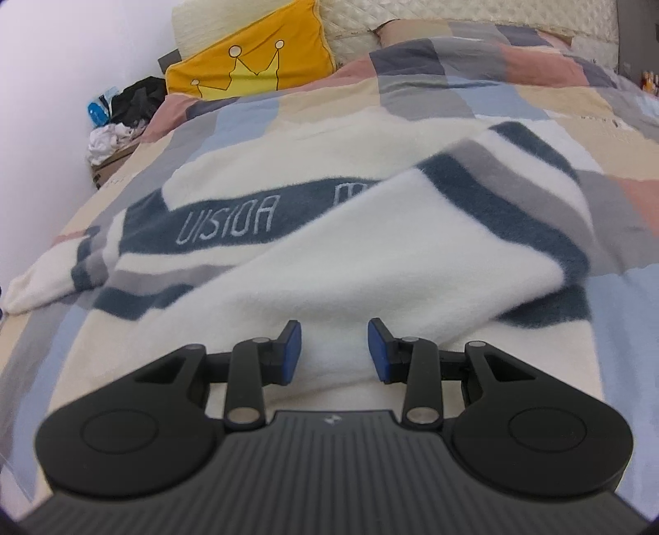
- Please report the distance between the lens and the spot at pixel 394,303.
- 6.7 inches
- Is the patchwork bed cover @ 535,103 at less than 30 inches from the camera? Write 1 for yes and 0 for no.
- 1
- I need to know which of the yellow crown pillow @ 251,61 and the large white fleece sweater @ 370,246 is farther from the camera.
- the yellow crown pillow
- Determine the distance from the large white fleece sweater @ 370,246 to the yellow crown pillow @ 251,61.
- 36.4 inches
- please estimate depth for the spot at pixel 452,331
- 6.1 inches
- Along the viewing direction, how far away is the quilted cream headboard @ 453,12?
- 28.6 inches
